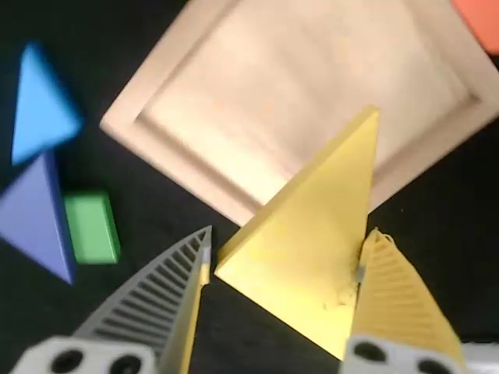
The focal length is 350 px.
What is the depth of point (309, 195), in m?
0.106
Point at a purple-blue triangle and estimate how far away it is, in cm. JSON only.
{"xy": [33, 224], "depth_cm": 15.4}
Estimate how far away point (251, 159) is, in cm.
15.9
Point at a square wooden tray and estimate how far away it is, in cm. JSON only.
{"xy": [248, 83], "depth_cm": 14.2}
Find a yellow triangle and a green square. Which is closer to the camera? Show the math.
Yellow triangle: at (291, 260), depth: about 11.5 cm
Green square: at (92, 229), depth: about 16.6 cm
Comparison: 11.5 < 16.6
Closer to the camera: yellow triangle
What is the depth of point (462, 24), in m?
0.131
